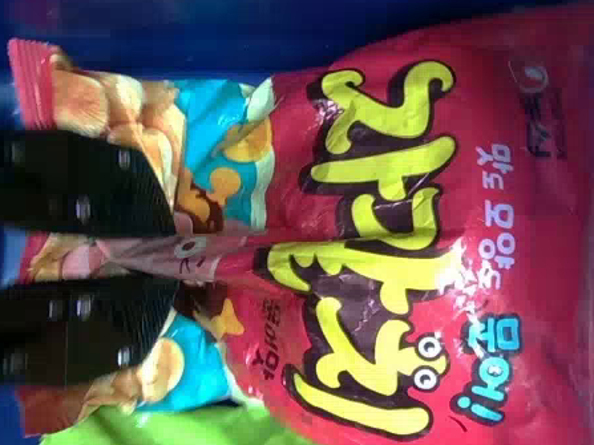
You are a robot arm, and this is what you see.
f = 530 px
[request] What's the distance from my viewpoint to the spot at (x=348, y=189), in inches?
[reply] around 6.4 in
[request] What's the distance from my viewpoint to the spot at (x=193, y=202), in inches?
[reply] around 7.9 in
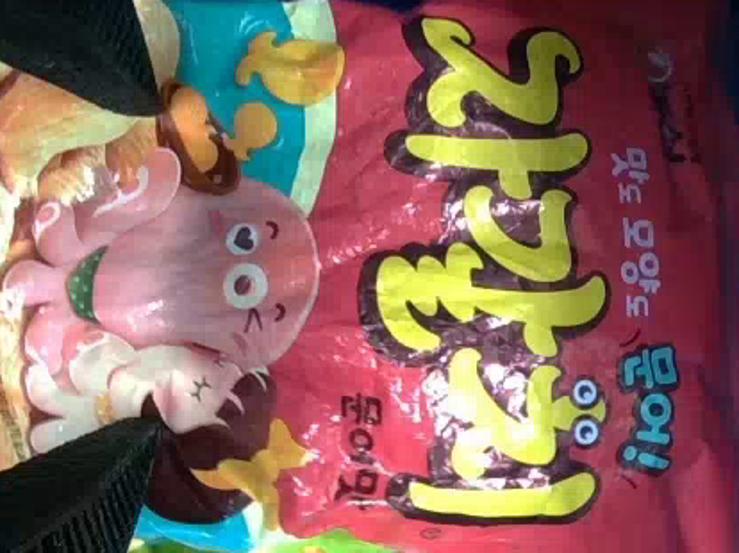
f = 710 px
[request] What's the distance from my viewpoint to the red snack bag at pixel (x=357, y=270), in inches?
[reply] around 7.0 in
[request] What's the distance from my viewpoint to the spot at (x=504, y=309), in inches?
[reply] around 7.0 in
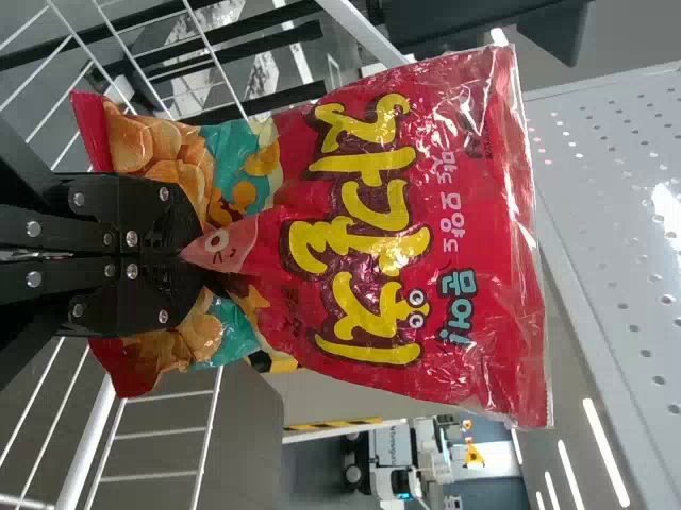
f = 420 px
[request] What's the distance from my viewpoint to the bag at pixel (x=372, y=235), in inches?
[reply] around 6.5 in
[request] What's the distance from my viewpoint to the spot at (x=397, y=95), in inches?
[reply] around 6.8 in
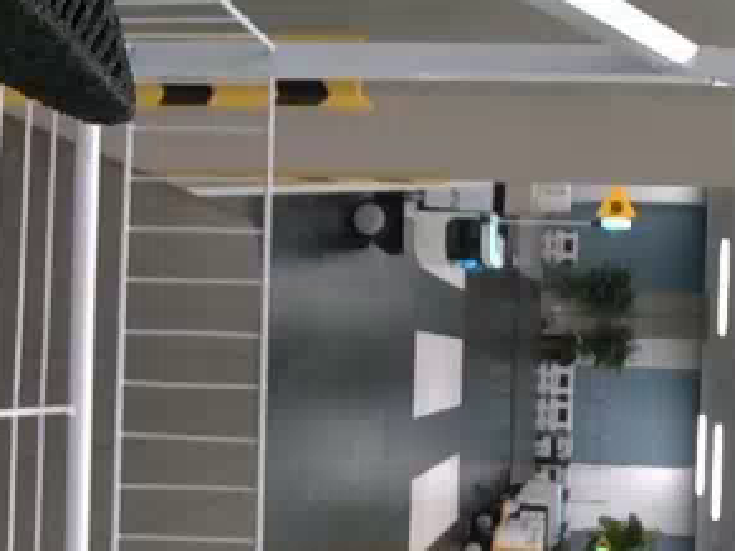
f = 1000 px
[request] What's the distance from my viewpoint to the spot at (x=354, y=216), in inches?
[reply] around 186.0 in
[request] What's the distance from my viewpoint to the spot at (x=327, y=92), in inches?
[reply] around 64.0 in
